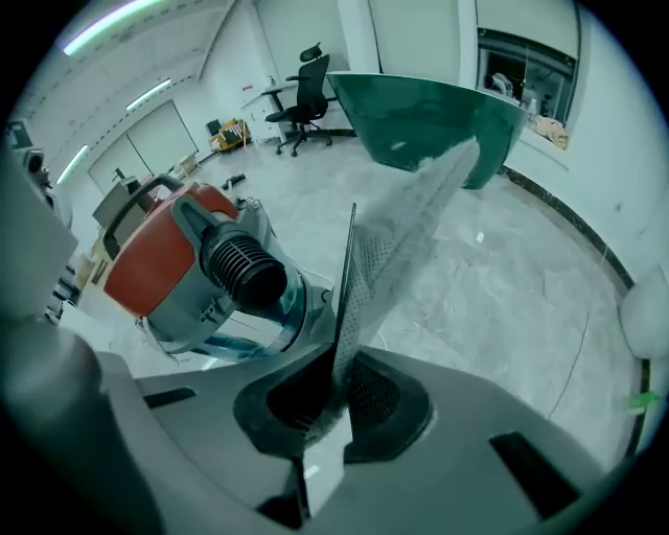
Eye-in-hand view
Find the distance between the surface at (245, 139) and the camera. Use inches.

104.6

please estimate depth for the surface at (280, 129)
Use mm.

1578

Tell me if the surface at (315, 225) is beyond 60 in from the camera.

No.

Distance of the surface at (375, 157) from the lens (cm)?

96.0

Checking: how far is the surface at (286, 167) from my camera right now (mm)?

1243

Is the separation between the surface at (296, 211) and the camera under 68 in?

Yes.

